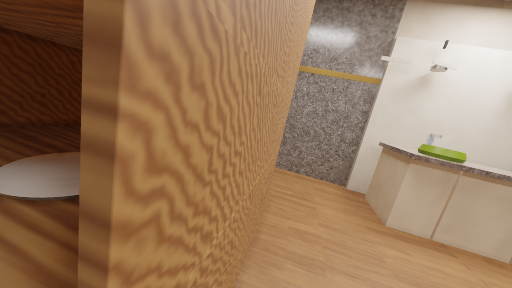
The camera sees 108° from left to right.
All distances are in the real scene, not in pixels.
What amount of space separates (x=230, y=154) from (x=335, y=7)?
3.96m

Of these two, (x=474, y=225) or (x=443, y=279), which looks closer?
(x=443, y=279)

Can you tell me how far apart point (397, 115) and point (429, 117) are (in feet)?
1.53

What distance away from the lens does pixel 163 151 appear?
21.9cm

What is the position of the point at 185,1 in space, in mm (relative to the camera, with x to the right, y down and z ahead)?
(-72, -146, 193)

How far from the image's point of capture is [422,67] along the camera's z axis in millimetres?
3037

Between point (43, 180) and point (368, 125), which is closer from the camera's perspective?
point (43, 180)

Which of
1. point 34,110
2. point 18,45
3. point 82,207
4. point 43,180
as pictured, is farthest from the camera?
point 34,110

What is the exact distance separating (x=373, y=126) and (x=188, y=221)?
3737mm

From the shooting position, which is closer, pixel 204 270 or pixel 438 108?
pixel 204 270

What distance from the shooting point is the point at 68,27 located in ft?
1.76

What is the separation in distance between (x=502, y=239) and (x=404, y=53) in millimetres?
2760

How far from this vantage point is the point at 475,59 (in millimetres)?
2870

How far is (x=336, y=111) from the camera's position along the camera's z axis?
3523 millimetres

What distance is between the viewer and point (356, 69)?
334.4 cm

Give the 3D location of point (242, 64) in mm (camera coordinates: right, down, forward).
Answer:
(-28, -164, 390)

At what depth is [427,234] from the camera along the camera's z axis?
7.838 feet

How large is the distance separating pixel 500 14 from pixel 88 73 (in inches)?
200.37

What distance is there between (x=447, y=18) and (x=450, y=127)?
1743 mm

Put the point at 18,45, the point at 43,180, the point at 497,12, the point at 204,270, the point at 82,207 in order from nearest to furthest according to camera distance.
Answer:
the point at 82,207 < the point at 204,270 < the point at 43,180 < the point at 18,45 < the point at 497,12

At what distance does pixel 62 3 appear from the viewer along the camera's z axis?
0.33m

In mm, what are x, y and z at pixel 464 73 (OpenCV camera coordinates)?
(3224, -1090, 2925)

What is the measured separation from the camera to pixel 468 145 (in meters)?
3.05
